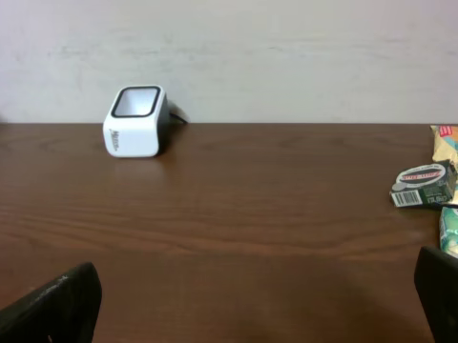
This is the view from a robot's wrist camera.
I want to know the distance between the gripper fingertips and the barcode label seen at column 405, row 198. No need to be exact.

About 32cm.

